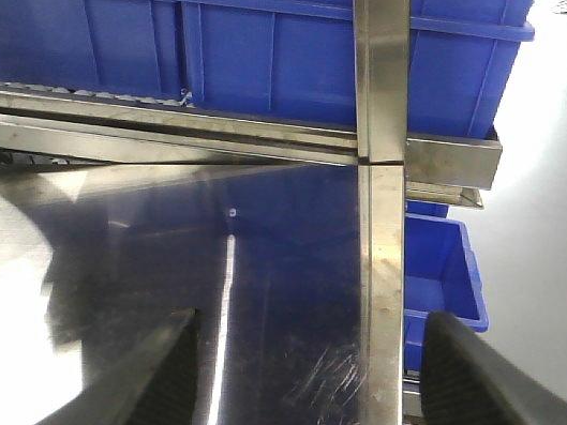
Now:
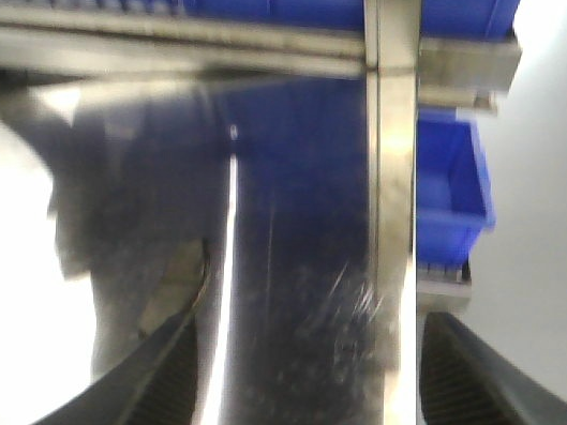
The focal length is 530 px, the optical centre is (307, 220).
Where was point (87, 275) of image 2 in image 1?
[78, 344]
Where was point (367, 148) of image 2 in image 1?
[358, 229]
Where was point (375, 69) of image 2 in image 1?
[366, 159]
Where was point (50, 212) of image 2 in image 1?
[45, 286]
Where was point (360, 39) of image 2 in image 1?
[353, 133]
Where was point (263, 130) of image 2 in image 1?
[259, 210]
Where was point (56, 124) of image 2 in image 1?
[59, 202]
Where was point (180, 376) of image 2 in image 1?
on the gripper
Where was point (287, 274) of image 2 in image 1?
[276, 344]
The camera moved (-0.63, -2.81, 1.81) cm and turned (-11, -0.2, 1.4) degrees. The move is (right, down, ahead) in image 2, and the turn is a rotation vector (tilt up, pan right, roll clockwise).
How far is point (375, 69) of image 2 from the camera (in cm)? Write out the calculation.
Match in image 1: (366, 159)
Lens distortion: small
Corrected for the turn = (366, 159) rotated by (11, 0.2, -1.4) degrees = (368, 51)
Shift in y = 51 − 69 = -18 px
Pixels from centre = 51 − 220 = -169 px
Depth = (focal length × move down − pixels from centre × move ahead) ÷ shift = (530 × (-2.81) − (-169) × 1.81) ÷ (-18) = (-1489.3 − (-305.89)) ÷ (-18) = -1183.41 ÷ (-18) = 65.7 cm
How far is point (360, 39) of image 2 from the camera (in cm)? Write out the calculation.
Match in image 1: (353, 133)
Lens distortion: small
Corrected for the turn = (353, 133) rotated by (11, 0.2, -1.4) degrees = (354, 22)
Shift in y = 22 − 39 = -17 px
Pixels from centre = 22 − 220 = -198 px
Depth = (focal length × move down − pixels from centre × move ahead) ÷ shift = (530 × (-2.81) − (-198) × 1.81) ÷ (-17) = (-1489.3 − (-358.38)) ÷ (-17) = -1130.92 ÷ (-17) = 66.5 cm
